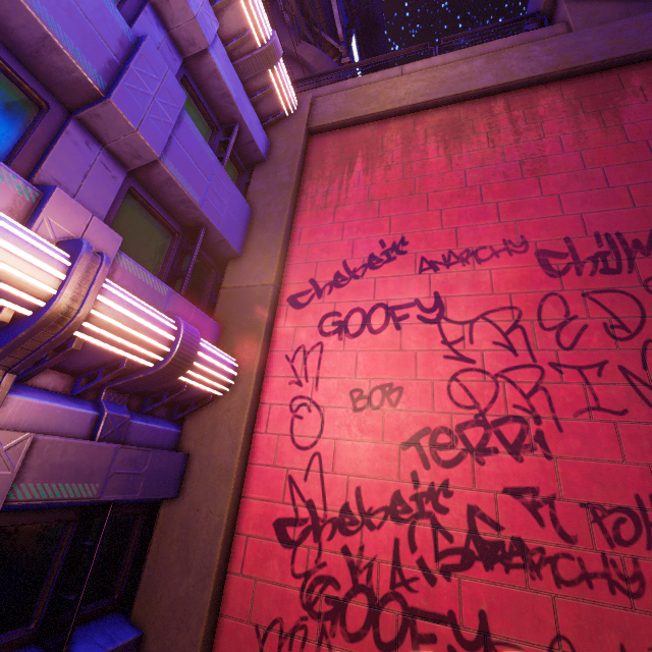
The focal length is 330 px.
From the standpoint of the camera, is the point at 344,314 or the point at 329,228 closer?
the point at 344,314

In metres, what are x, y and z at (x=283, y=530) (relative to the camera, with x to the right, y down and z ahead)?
(-0.63, 3.05, 4.87)

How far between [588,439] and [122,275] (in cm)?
653

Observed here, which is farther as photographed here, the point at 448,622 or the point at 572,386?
the point at 572,386

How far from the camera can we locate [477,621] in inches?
151

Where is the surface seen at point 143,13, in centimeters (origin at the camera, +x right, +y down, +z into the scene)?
(-299, -511, 534)

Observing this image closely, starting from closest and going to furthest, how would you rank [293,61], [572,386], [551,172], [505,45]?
[572,386], [551,172], [505,45], [293,61]

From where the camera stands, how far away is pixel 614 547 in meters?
3.77

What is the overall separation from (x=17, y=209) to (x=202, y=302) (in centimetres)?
367

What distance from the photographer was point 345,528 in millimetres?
4641

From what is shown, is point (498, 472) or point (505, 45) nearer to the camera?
point (498, 472)

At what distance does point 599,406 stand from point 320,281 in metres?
4.83

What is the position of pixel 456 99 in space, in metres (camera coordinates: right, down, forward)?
(3.05, -5.28, 7.59)

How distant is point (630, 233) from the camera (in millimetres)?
5223

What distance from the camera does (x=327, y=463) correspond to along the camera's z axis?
5090mm

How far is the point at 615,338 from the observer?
4.66m

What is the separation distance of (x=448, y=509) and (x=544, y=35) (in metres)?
11.3

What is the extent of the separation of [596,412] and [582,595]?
2136 mm

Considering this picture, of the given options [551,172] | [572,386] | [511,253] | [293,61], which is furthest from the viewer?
[293,61]

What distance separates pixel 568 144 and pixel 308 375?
666 centimetres

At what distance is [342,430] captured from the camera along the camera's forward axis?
17.2ft

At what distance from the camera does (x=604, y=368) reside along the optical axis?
14.9ft

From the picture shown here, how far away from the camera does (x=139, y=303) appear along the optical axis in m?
4.04
